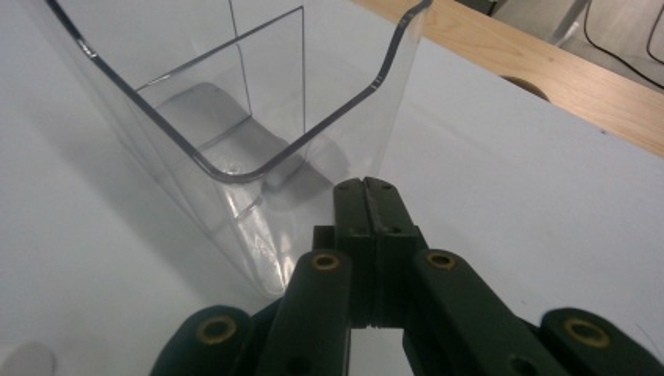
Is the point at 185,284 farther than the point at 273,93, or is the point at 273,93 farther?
the point at 273,93

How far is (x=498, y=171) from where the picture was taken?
0.580 ft

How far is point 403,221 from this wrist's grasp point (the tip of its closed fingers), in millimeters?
30

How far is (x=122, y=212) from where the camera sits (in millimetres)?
153

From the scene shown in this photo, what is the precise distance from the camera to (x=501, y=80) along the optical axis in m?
0.217

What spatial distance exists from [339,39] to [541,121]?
0.137 m

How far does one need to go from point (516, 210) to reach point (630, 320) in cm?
6.0

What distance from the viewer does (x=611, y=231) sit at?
0.161m

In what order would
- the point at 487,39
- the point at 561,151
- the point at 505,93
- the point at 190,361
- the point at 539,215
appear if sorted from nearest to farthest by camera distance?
the point at 190,361 → the point at 539,215 → the point at 561,151 → the point at 505,93 → the point at 487,39

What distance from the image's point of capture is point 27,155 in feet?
0.545

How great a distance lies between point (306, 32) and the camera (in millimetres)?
234

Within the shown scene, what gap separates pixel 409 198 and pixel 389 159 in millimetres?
25

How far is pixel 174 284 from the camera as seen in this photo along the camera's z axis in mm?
136

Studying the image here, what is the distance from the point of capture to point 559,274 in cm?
14.8

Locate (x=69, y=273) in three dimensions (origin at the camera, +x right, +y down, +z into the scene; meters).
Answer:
(-0.106, 0.035, 0.137)

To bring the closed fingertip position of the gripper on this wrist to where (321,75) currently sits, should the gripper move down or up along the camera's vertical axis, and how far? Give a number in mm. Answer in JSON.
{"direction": "up", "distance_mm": 75}

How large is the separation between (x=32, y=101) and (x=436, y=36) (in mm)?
274

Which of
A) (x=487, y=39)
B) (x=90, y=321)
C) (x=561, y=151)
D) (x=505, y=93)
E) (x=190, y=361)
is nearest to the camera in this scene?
(x=190, y=361)

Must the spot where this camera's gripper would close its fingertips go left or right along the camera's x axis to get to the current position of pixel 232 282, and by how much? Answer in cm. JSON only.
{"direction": "left", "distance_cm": 4.8}

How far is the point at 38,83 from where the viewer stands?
19.3cm

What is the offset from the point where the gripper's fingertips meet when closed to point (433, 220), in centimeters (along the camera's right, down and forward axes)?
(3.9, 0.9, 4.6)

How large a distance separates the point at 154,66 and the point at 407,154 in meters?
0.164

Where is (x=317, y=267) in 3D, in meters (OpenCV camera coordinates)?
(-0.003, 0.016, 0.070)

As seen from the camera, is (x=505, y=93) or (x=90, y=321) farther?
(x=505, y=93)

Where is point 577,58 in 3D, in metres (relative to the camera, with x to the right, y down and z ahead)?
(0.196, -0.103, 0.269)

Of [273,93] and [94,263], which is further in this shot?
[273,93]
